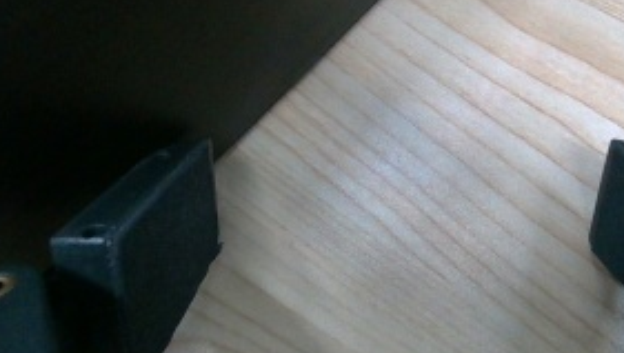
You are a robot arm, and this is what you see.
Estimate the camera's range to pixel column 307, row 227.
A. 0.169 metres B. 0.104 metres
B
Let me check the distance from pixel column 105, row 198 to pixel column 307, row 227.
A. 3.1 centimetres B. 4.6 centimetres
B
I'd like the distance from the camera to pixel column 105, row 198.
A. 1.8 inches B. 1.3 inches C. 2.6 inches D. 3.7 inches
C
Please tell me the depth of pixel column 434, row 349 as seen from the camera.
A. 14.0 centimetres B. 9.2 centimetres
B
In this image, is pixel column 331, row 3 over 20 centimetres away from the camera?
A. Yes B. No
B
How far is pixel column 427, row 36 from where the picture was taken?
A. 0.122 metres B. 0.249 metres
A
